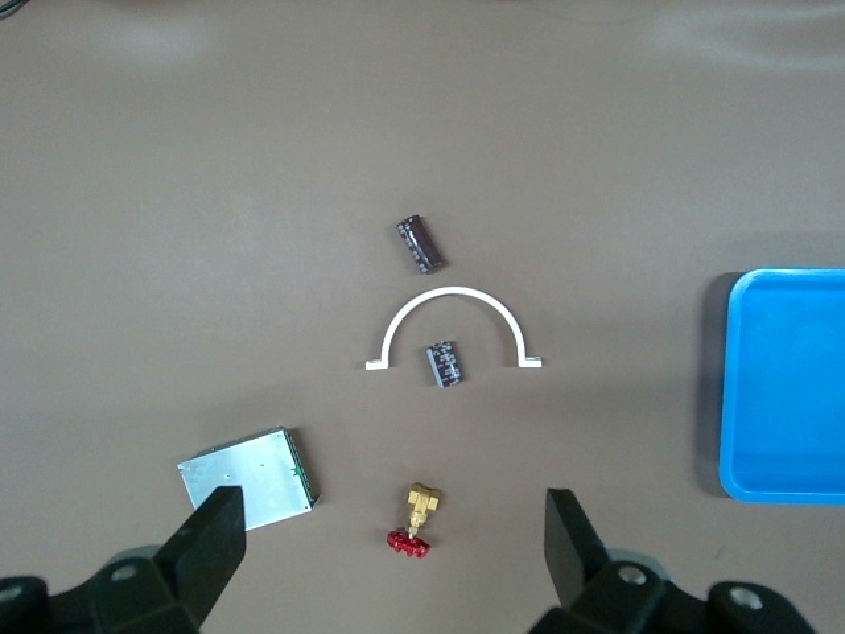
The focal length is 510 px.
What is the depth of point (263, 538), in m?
0.620
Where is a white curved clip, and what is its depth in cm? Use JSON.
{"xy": [526, 362], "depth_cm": 57.2}
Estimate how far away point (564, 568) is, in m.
0.130
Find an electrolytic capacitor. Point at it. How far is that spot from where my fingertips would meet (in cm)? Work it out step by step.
Where the fingertips would meet: pixel (394, 516), depth ≈ 16.4 cm
Electrolytic capacitor: pixel (415, 234), depth ≈ 56.3 cm
Forward = object depth − fingertip depth = 56.3 − 16.4 = 39.9 cm
Right of the fingertips ≈ -0.2 cm
Down from the fingertips ≈ -15.9 cm
Straight-line distance = √(forward² + right² + down²) = √(39.9² + (-0.2)² + (-15.9)²) = 43.0 cm
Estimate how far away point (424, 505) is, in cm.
58.8
